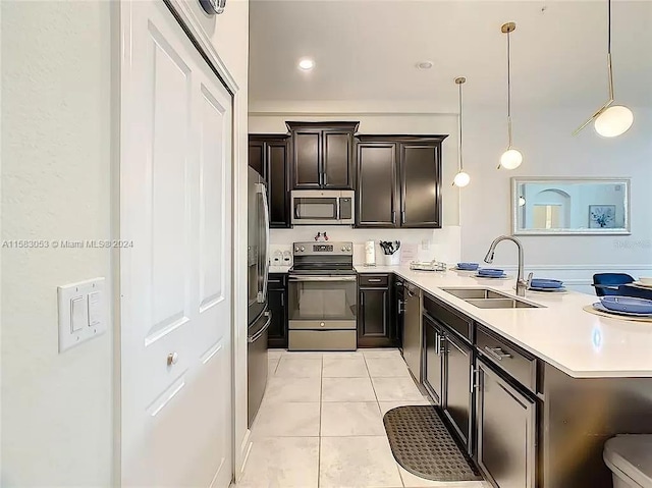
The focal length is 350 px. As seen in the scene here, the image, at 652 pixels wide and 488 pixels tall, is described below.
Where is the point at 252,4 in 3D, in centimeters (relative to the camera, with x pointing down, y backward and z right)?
(-177, -258, -55)

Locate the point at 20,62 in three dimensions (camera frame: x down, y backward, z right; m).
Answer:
(-0.28, -0.54, -0.47)

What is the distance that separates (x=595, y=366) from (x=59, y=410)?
4.66ft

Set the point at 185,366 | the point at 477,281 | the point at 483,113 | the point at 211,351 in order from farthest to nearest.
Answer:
the point at 483,113 > the point at 477,281 > the point at 211,351 > the point at 185,366

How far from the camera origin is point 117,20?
785 millimetres

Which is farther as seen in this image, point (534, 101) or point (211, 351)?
point (534, 101)

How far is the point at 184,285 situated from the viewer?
123cm

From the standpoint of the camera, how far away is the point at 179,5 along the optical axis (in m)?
1.09

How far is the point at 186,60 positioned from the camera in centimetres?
122

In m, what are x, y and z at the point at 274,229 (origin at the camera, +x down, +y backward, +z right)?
(-0.19, -4.59, -0.68)

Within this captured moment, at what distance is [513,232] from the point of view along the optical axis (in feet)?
15.4

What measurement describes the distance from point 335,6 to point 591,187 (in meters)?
4.29

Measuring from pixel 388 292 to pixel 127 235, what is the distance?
3.45 m

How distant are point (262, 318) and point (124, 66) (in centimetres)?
208

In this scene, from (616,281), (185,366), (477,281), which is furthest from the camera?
(616,281)

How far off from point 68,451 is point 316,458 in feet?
5.51

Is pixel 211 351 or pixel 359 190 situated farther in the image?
pixel 359 190

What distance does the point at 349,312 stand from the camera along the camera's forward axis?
157 inches

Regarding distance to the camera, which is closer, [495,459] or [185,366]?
[185,366]

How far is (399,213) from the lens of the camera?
171 inches

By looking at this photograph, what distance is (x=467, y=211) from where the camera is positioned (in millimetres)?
4719

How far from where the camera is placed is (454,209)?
15.4 feet

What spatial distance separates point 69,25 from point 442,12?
283cm
